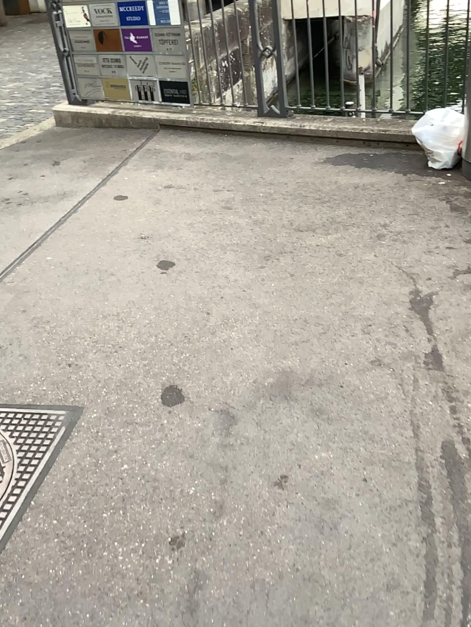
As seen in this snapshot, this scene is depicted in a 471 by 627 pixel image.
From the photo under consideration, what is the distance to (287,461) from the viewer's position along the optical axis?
1892mm

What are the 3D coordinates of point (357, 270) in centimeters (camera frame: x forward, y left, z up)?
(290, -55, 19)

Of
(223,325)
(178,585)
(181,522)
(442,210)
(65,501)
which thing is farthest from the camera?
(442,210)

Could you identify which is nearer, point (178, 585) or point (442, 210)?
point (178, 585)

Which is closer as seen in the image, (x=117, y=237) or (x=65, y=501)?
(x=65, y=501)

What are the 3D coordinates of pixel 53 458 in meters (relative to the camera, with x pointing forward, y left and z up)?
(2.00, 0.57, -0.45)

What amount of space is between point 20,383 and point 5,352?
0.82 feet

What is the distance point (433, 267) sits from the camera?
112 inches

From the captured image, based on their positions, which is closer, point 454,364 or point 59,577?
point 59,577

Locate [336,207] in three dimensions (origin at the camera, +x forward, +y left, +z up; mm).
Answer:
(3592, -557, 590)

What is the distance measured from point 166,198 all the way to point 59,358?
1761 mm

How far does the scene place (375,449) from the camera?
190 centimetres

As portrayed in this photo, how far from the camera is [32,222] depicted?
388 cm

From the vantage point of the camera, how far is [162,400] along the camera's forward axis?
2.21 meters

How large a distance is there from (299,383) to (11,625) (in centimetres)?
115

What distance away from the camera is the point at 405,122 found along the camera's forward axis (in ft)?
15.3

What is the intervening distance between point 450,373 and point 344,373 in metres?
0.35

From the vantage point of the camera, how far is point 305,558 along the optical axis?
5.20 feet

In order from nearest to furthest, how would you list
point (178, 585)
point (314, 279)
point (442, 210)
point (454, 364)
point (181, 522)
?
point (178, 585) < point (181, 522) < point (454, 364) < point (314, 279) < point (442, 210)

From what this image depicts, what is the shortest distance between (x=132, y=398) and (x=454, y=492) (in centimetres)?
109

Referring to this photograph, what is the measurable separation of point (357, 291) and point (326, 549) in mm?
1350

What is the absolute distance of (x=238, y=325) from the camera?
2.59 meters

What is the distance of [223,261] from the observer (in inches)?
123
